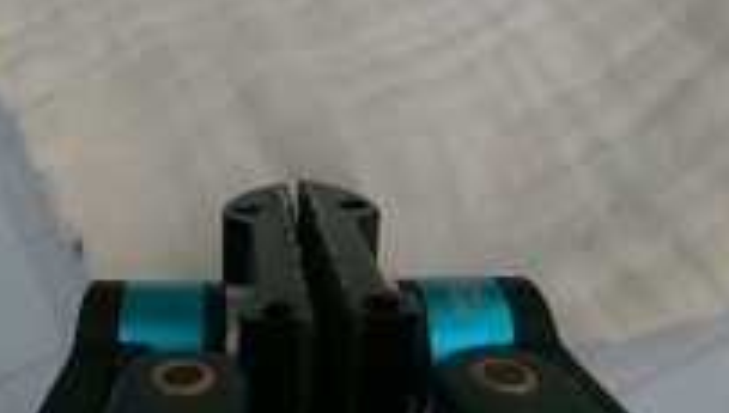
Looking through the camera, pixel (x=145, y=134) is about 125 mm away.
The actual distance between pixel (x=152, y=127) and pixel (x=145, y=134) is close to 2 mm.
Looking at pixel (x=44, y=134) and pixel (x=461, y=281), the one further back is pixel (x=44, y=134).
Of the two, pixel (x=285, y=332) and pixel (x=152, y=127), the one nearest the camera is pixel (x=285, y=332).
